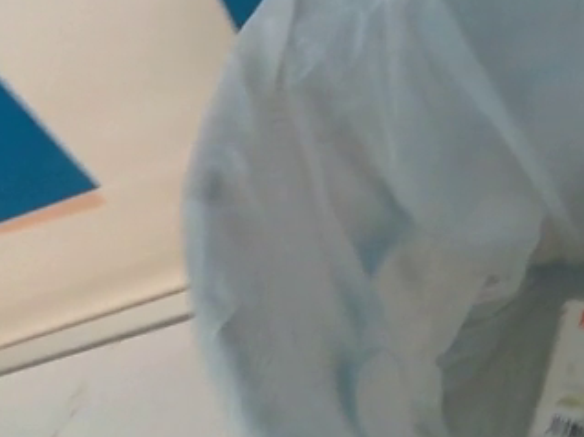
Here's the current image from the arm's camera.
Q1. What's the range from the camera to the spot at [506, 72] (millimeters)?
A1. It's roughly 310 millimeters from the lens.

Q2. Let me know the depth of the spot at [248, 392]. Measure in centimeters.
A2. Approximately 18.5 centimeters.

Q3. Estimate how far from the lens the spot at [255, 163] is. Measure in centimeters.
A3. The camera is 23.6 centimeters from the spot at [255, 163].

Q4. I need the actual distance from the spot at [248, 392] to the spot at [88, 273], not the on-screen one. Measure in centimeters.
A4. Estimated: 36.7 centimeters.

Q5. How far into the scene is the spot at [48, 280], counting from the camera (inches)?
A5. Close to 20.6 inches.

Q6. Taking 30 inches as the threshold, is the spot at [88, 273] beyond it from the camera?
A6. Nope.

